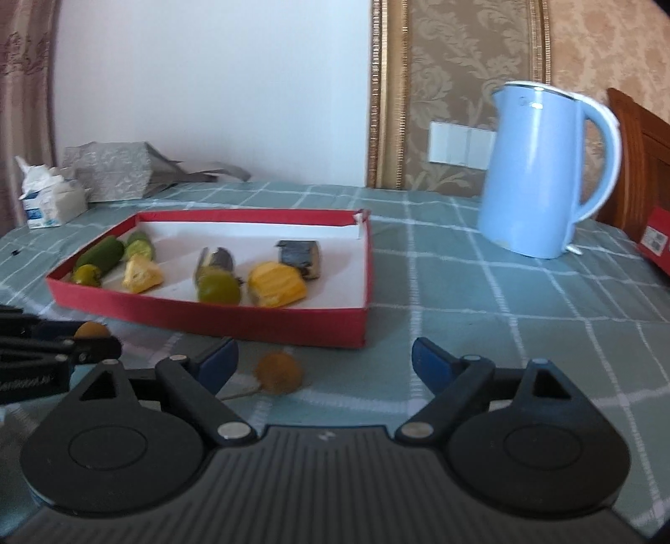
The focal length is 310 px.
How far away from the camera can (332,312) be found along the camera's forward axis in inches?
7.72

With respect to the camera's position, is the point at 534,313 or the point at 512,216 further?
the point at 512,216

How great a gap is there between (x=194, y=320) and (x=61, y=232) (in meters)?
0.454

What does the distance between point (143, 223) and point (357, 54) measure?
60.8cm

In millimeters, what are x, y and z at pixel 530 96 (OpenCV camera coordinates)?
(264, -216, 293)

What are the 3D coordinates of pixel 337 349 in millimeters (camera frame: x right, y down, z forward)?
(9, 60, 216)

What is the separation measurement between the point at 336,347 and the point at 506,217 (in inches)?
12.12

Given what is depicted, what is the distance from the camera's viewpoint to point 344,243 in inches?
14.10

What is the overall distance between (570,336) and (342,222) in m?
0.279

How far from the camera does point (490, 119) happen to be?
21.95 inches

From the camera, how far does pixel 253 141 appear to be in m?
0.768

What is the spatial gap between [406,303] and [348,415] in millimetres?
128

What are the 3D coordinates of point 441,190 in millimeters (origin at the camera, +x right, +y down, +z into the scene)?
(259, -166, 653)

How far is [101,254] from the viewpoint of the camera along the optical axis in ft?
0.931

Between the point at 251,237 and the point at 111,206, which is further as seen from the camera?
the point at 111,206

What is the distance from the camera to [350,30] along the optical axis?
598 millimetres

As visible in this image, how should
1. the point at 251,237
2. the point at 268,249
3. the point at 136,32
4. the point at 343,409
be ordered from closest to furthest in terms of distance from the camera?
1. the point at 343,409
2. the point at 268,249
3. the point at 251,237
4. the point at 136,32

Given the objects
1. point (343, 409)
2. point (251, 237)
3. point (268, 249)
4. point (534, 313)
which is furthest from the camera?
point (251, 237)

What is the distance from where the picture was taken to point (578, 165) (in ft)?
0.972

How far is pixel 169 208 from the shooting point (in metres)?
0.499

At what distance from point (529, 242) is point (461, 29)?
1.610 ft

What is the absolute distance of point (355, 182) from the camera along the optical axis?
0.771 meters
